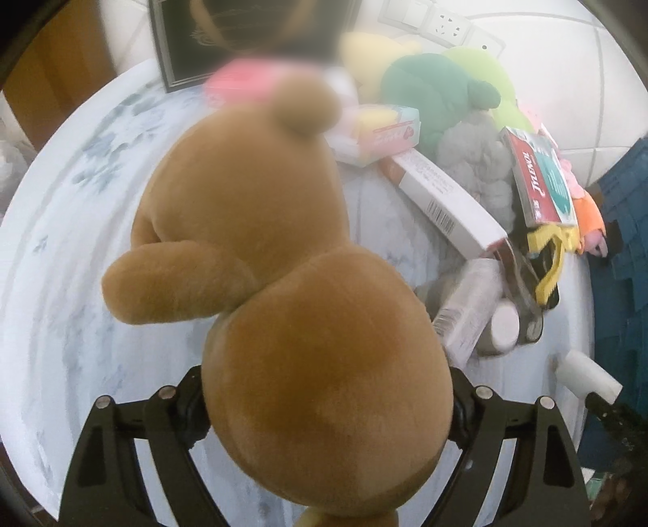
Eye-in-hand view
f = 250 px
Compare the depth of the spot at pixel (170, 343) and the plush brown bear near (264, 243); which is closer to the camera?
plush brown bear near (264, 243)
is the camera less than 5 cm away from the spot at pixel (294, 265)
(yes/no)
no
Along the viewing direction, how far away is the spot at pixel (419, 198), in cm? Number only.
20.0
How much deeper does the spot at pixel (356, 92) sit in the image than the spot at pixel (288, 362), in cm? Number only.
16.6
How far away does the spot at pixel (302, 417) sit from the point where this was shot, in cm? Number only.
6.1
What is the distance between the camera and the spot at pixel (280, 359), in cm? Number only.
6.7
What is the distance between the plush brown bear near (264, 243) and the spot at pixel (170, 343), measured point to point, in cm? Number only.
13.5
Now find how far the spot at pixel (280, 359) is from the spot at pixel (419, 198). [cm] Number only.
18.7
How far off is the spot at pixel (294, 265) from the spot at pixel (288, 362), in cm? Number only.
3.0
